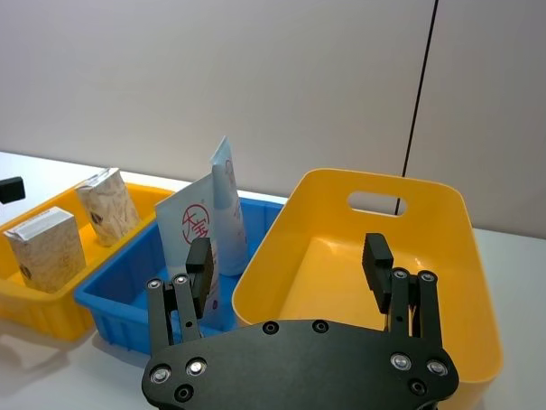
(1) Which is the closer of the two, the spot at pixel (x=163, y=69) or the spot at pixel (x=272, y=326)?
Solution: the spot at pixel (x=272, y=326)
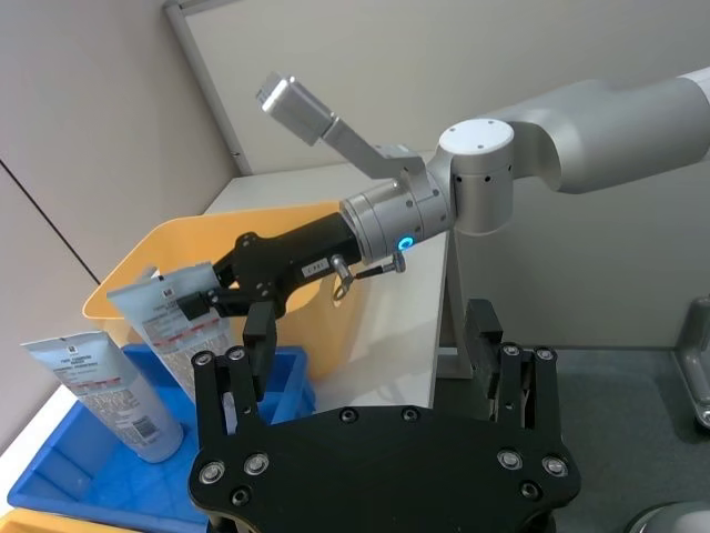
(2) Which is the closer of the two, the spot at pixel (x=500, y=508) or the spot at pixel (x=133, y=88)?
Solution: the spot at pixel (x=500, y=508)
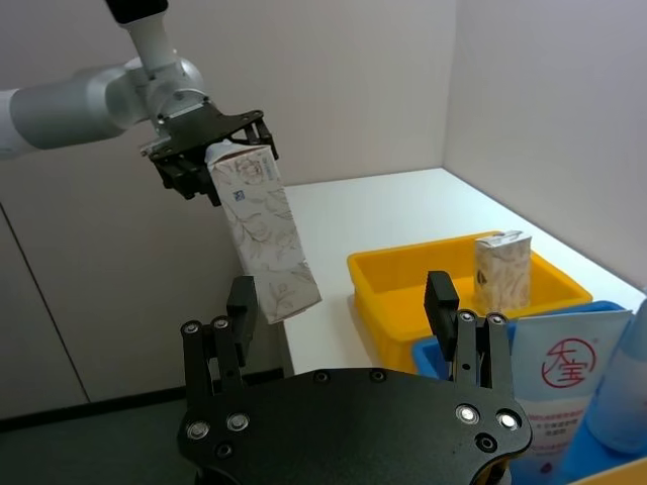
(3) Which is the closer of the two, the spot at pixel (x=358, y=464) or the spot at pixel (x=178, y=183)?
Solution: the spot at pixel (x=358, y=464)
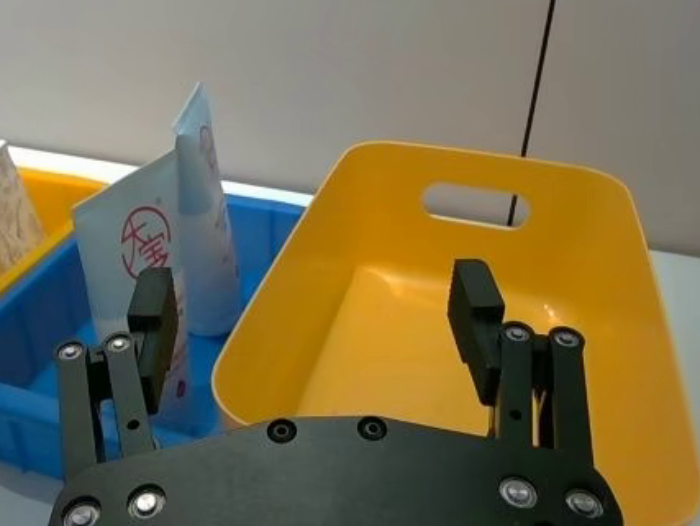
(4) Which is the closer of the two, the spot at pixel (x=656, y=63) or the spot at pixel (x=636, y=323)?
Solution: the spot at pixel (x=636, y=323)
